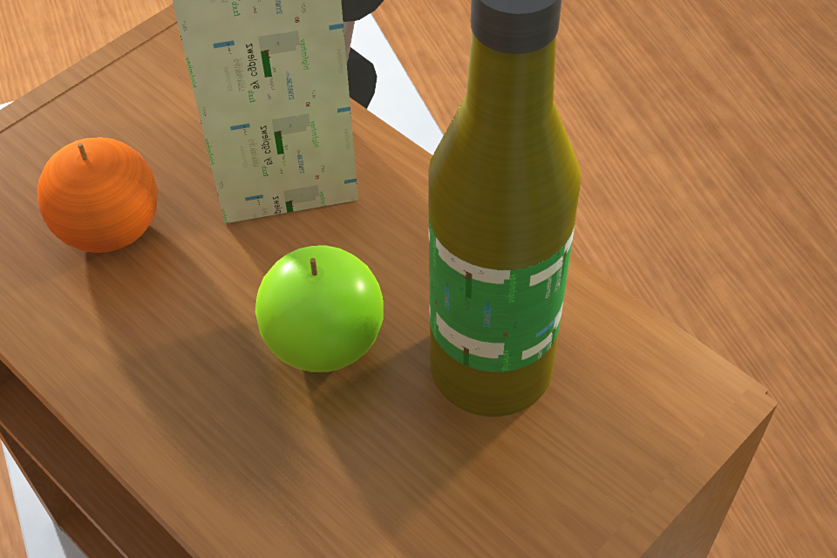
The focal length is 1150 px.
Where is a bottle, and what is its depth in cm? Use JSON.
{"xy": [501, 216], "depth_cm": 42.9}
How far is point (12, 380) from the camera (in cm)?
79.0
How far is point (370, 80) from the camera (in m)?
1.073
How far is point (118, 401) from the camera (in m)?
0.552
